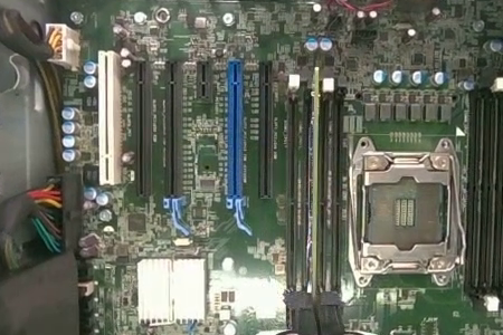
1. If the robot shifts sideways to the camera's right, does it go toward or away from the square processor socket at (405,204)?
toward
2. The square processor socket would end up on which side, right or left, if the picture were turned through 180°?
left
